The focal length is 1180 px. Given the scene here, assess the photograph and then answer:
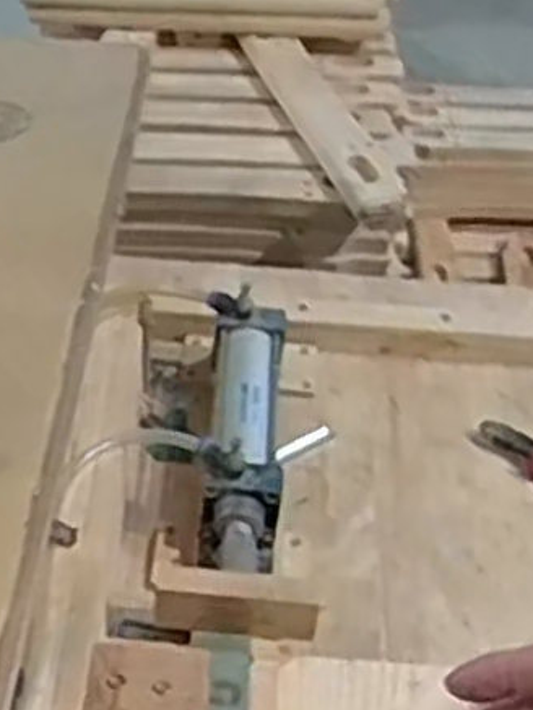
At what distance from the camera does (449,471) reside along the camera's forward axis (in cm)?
102.6

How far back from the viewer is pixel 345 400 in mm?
1079

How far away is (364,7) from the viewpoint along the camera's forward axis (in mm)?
1619

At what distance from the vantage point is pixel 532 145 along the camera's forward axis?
2077 mm

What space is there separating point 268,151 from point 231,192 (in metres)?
0.09

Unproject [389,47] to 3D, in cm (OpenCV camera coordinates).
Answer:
(16.2, -41.4, 163.6)

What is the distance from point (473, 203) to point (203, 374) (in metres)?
1.14

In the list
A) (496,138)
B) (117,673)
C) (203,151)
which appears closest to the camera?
(117,673)

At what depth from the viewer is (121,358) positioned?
1.01m

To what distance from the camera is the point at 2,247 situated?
94.2 cm

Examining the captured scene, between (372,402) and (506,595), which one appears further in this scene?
(372,402)

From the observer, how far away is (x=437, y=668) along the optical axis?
2.816 feet

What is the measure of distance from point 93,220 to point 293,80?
2.249 ft

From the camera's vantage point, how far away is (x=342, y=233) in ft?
4.64

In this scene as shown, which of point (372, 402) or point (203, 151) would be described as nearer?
point (372, 402)

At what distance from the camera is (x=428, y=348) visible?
1.13 metres

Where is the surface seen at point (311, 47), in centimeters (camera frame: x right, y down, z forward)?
(5.9, -42.4, 166.4)

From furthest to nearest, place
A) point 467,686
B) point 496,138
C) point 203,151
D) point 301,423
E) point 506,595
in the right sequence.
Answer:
1. point 496,138
2. point 203,151
3. point 301,423
4. point 506,595
5. point 467,686

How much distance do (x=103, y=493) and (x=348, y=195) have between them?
2.021ft

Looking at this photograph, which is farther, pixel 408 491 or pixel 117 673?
pixel 408 491

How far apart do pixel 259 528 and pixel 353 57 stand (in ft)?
3.00

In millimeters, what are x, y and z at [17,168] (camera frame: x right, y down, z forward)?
(-212, -159, 996)

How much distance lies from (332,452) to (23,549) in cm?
36.4
